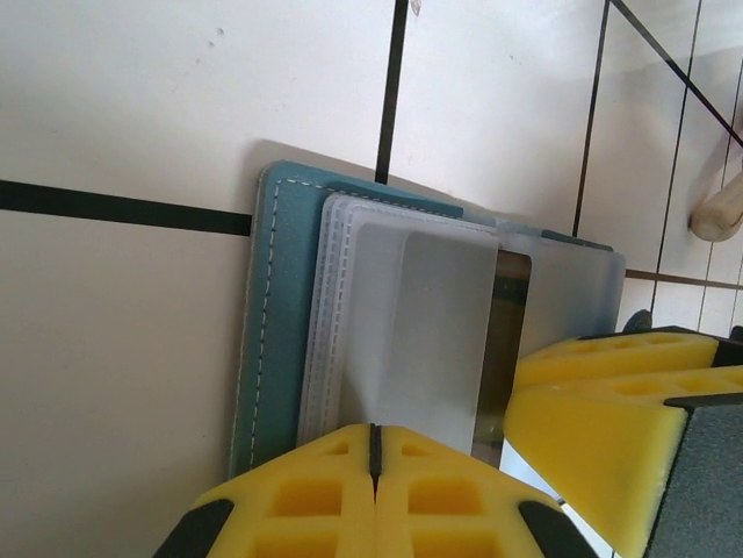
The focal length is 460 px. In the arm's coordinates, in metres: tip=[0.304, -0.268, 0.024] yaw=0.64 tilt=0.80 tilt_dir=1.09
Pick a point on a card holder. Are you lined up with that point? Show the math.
Card holder: pixel (403, 291)
Going straight down, the gripper lands at: (330, 424)
Offset right in the picture ≈ 0.011 m
Offset up in the picture ≈ 0.032 m
Picture right, in the arm's axes = (cos(yaw), sin(yaw)) = (cos(0.64), sin(0.64)) = (0.802, 0.597)
Picture up, in the arm's axes = (-sin(yaw), cos(yaw)) = (-0.597, 0.802)
Move = offset right · picture right + offset up · picture up = 0.011 · (0.802, 0.597) + 0.032 · (-0.597, 0.802) = (-0.010, 0.032) m
New position = tip + move = (0.304, -0.268) + (-0.010, 0.032) = (0.294, -0.236) m
Length of the move = √((-0.010)² + 0.032²) = 0.034 m
Lined up (within 0.02 m)? 0.034 ≥ 0.02, so no
